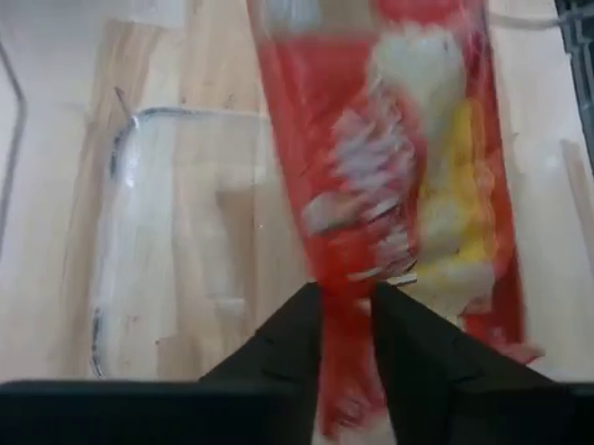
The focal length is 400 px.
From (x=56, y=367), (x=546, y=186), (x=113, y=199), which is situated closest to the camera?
(x=56, y=367)

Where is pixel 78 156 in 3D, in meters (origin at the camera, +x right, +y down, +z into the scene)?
(-0.105, -0.032, 0.197)

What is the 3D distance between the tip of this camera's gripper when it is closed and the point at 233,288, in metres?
0.10

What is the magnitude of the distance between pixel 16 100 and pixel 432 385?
22.2 centimetres

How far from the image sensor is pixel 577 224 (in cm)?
26.0

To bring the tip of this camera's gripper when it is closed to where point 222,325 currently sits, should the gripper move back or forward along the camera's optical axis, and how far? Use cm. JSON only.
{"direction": "forward", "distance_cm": 8.2}

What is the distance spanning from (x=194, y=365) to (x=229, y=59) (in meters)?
0.17

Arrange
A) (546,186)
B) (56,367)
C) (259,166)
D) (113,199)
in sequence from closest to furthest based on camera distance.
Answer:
(56,367), (113,199), (259,166), (546,186)

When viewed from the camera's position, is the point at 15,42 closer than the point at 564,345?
Yes

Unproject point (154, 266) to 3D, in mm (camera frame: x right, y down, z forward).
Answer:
(-67, 21, 191)

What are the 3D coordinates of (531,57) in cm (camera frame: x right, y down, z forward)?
(17.6, -12.4, 29.2)

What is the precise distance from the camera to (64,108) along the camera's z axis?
0.660ft

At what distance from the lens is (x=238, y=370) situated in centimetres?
6.1

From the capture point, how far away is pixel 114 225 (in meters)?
0.19

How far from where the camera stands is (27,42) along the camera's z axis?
0.674 feet

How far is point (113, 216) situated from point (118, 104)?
0.197 ft

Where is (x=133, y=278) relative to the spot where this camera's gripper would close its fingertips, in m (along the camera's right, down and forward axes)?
(-0.090, 0.006, 0.078)

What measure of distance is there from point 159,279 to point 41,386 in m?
0.16

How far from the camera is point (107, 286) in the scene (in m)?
0.18

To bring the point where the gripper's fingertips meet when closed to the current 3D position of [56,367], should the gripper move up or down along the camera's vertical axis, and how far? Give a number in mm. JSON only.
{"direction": "down", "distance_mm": 41}

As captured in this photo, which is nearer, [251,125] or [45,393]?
[45,393]

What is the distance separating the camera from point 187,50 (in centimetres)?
22.6

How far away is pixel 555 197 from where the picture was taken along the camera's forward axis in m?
0.26

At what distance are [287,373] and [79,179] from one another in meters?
0.17

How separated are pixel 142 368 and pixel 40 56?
16.3 cm

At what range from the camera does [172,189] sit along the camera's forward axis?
203 millimetres

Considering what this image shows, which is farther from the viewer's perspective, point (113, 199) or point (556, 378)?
point (556, 378)
